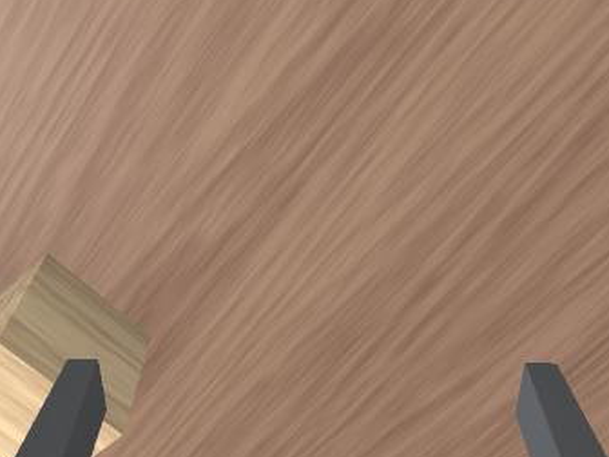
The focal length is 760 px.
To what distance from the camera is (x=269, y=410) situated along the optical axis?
25.2 centimetres

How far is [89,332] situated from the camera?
0.215 metres

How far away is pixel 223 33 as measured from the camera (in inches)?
7.45

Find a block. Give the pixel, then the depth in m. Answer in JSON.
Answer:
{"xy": [24, 367], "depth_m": 0.190}

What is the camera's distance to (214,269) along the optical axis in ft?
0.736

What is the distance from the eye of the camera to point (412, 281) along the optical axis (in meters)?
0.226

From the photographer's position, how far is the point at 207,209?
0.214 m

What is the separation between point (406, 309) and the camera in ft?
0.759

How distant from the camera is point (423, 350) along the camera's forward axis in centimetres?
23.9
